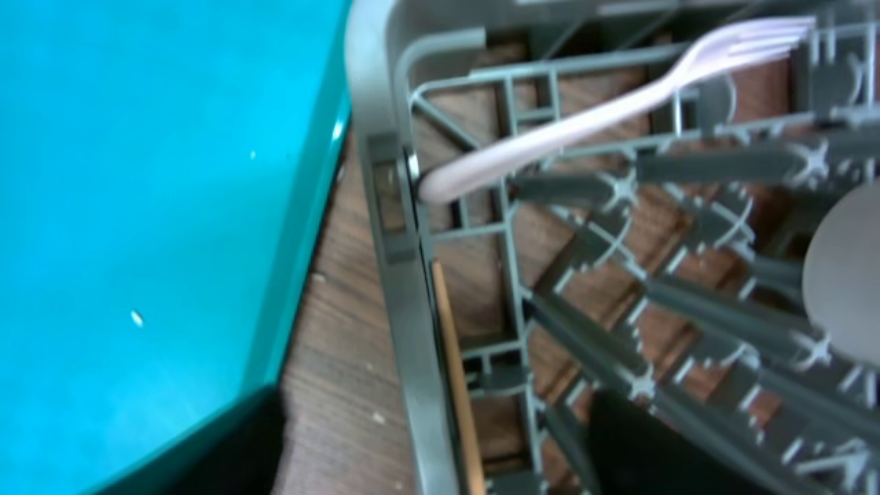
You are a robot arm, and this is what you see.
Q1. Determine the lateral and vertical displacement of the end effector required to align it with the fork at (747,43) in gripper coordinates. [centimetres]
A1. It's 11.8 centimetres to the right and 7.1 centimetres up.

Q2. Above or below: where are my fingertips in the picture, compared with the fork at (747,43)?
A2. The fingertips appear below the fork at (747,43) in the picture.

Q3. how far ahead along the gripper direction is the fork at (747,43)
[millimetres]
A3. Approx. 114 millimetres.

